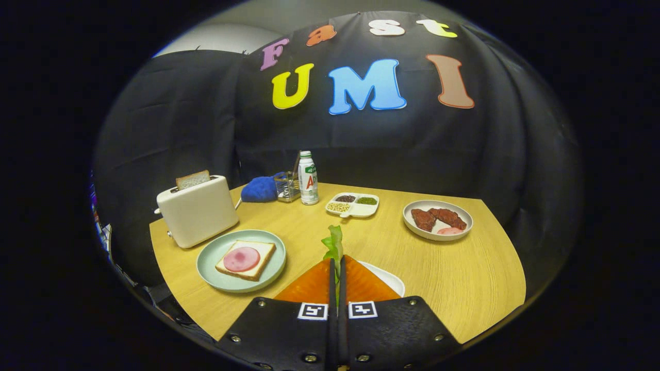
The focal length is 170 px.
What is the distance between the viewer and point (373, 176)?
2.305 feet

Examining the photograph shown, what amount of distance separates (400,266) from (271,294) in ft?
0.766

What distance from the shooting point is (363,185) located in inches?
29.13

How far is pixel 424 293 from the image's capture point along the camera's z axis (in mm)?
189

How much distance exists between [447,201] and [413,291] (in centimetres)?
46.5

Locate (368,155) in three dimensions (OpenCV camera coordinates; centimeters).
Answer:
(13.5, -17.5, 67.8)

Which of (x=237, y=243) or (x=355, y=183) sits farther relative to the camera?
(x=355, y=183)

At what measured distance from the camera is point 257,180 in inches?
26.82

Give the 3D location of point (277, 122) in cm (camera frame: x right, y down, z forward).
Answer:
(-33.1, -44.8, 83.9)

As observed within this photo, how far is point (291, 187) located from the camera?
24.69 inches

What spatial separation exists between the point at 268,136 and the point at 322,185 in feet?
1.595

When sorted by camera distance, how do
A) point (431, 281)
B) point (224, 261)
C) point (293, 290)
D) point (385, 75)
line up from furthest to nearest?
1. point (385, 75)
2. point (224, 261)
3. point (431, 281)
4. point (293, 290)

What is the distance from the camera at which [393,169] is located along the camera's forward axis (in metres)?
0.652

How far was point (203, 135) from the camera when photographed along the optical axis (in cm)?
84.2

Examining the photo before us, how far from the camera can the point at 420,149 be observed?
1.871ft

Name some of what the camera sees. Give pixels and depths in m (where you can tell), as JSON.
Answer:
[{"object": "toaster", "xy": [198, 211], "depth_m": 0.314}, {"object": "bread", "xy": [246, 259], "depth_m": 0.264}, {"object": "lettuce", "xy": [333, 246]}]

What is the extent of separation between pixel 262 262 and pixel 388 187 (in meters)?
0.581

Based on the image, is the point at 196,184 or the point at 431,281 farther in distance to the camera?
the point at 196,184
